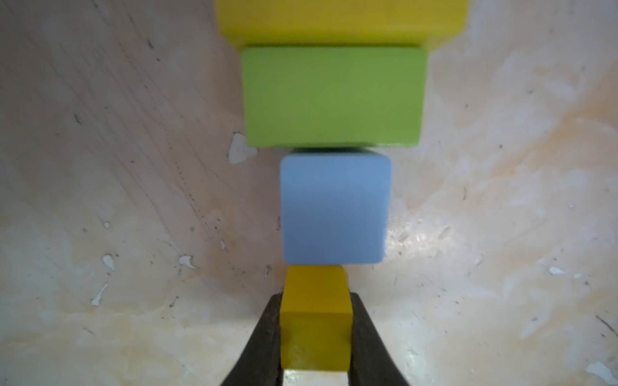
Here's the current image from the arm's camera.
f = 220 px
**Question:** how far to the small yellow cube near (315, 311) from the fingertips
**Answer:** The gap is 2.8 cm.

